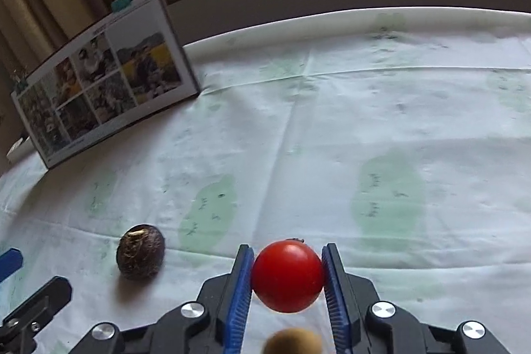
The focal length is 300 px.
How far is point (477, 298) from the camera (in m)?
0.119
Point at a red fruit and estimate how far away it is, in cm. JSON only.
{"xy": [286, 272], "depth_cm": 10.5}
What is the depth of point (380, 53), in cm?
27.7
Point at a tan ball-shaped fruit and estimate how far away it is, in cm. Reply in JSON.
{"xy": [291, 351], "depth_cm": 11.6}
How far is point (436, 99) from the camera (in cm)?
21.5
